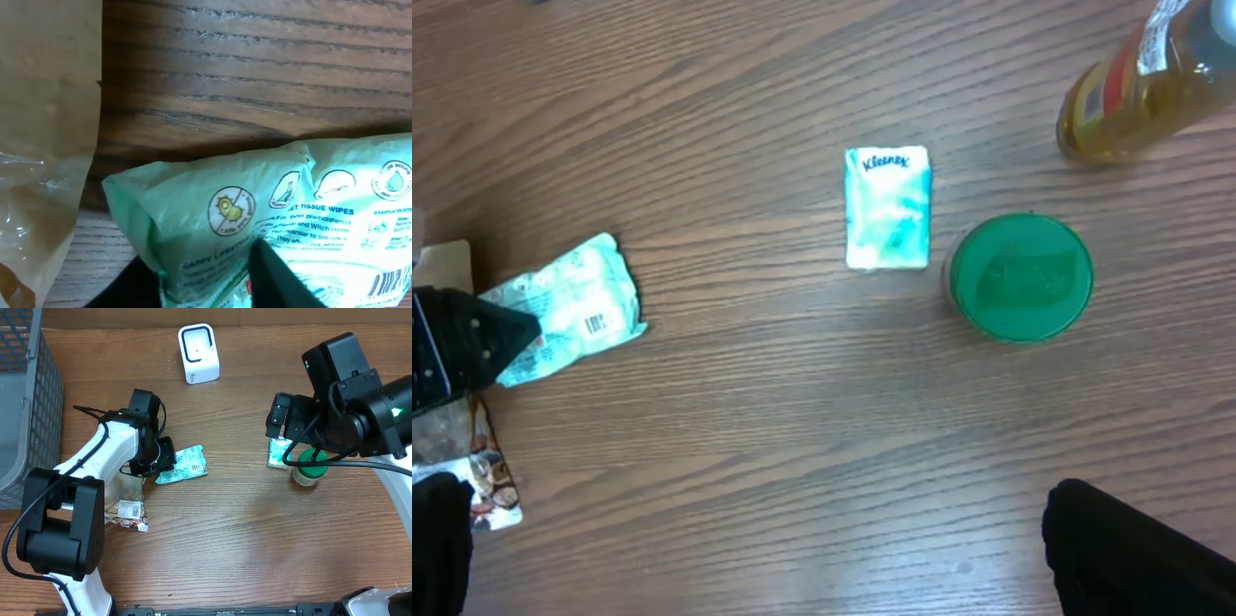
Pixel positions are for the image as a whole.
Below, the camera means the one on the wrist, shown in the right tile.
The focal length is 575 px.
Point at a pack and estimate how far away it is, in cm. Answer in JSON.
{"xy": [575, 308], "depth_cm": 40.8}
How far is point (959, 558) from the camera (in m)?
0.38
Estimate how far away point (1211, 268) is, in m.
0.34
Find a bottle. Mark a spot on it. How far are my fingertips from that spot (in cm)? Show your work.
Where the fingertips would meet: at (771, 507), depth ≈ 9.5 cm
Bottle: at (1147, 79), depth ≈ 23.5 cm
Forward = object depth - fingertip depth = 23.5 - 9.5 = 14.0 cm
Right of the fingertips ≈ 15.5 cm
Down from the fingertips ≈ -12.5 cm
Distance = √(forward² + right² + down²) = √(14.0² + 15.5² + (-12.5)²) = 24.3 cm
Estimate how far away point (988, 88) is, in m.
0.36
